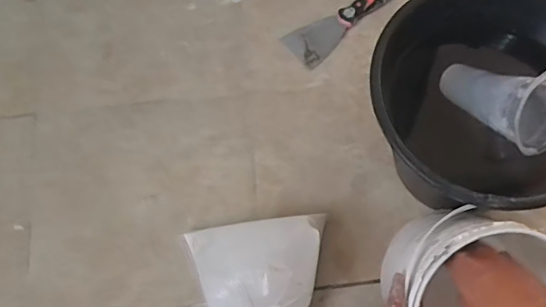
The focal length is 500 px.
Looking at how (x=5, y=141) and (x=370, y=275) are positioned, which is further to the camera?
(x=5, y=141)

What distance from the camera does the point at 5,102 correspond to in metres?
0.78

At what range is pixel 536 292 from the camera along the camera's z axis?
1.222 feet

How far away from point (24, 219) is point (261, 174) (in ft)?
1.02

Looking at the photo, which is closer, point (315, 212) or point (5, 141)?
point (315, 212)

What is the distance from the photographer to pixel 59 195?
2.349ft

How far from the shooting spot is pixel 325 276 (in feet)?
2.10

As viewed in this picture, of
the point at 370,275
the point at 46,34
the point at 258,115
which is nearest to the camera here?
the point at 370,275

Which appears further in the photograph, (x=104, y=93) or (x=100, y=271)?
(x=104, y=93)

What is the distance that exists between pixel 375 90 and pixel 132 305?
0.41 meters

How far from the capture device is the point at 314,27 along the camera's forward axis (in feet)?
2.55

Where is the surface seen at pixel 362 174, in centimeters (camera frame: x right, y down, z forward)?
(12.7, 3.0, 69.2)

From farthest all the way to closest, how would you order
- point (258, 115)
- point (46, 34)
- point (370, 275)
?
point (46, 34)
point (258, 115)
point (370, 275)

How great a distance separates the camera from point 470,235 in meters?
0.43

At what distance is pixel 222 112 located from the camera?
75.6 centimetres

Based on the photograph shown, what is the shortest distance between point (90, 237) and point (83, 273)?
1.84 inches

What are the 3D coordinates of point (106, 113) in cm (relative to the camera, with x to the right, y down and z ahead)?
(-23.0, -5.3, 76.4)

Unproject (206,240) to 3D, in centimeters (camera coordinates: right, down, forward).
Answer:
(-8.0, 11.0, 63.9)

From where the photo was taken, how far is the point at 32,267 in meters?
0.68

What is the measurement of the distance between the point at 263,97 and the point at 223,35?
0.12 m

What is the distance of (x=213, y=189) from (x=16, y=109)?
0.30 metres

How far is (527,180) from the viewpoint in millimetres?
563

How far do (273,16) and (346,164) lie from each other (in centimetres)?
26.2
